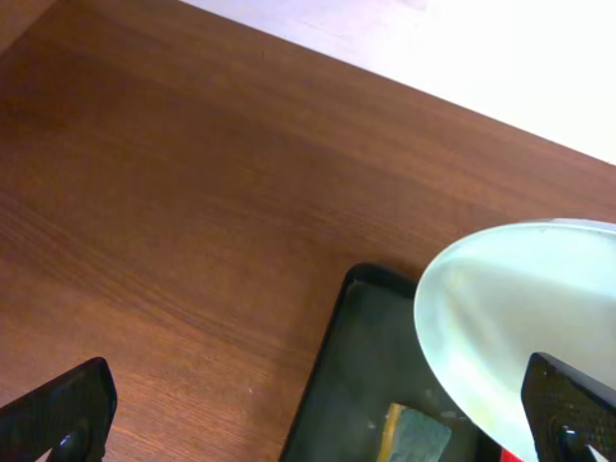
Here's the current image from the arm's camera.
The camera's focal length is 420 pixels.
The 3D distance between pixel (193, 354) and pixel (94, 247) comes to 159mm.
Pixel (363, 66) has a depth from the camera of 600mm.
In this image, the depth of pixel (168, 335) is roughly 421mm.
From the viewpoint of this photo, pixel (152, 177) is 492mm away.
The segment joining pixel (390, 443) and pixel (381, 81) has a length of 464mm.
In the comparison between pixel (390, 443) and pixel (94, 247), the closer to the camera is pixel (390, 443).
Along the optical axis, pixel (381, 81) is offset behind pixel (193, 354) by 178mm.
